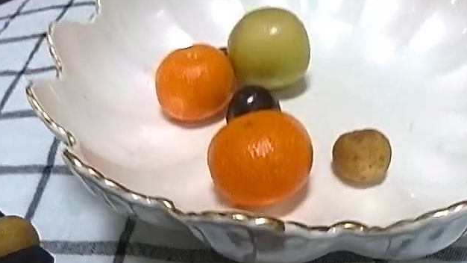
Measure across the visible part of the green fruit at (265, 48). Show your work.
Actual span ≈ 4.5 cm
Edge pixels: (227, 48), (309, 48)
Apparent span = 309 - 227 = 82 px
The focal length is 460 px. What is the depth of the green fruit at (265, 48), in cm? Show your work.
Distance from the camera = focal length · actual span / apparent span = 460 · 4.5 / 82 = 25.2 cm
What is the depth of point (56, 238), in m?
0.21
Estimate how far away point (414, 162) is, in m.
0.23
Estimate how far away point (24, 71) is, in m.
0.32
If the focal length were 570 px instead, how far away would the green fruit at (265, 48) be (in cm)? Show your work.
Distance from the camera = focal length · actual span / apparent span = 570 · 4.5 / 82 = 31.3 cm
